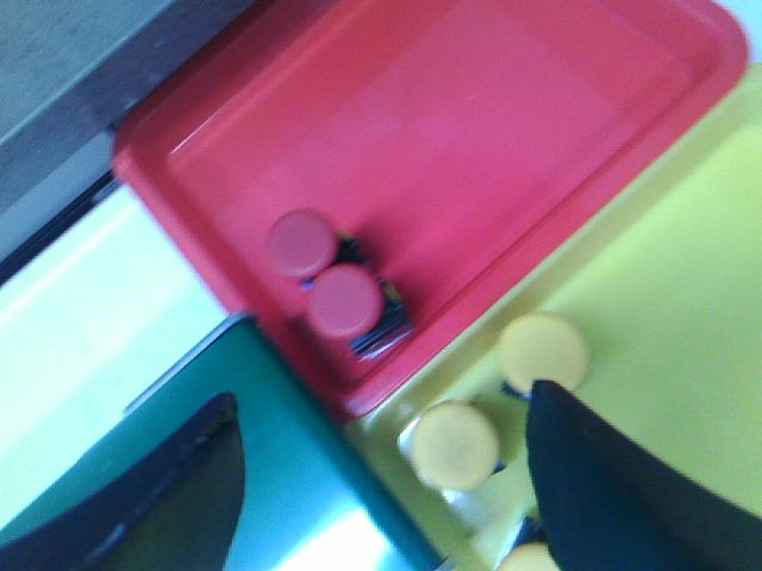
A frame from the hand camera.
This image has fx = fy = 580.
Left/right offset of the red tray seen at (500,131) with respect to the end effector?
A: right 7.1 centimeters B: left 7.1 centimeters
A
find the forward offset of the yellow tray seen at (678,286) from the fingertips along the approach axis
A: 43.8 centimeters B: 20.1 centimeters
B
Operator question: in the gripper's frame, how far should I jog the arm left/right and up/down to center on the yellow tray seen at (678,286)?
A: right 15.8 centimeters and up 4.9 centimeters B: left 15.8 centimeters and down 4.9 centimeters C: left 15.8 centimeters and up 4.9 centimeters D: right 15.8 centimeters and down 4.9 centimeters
D
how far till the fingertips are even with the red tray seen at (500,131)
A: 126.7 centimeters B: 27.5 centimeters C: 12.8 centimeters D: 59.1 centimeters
B
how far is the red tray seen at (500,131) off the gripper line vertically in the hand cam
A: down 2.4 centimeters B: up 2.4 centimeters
B
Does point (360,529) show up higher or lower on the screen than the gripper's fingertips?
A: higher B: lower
B
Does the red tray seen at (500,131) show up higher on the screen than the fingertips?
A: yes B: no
A
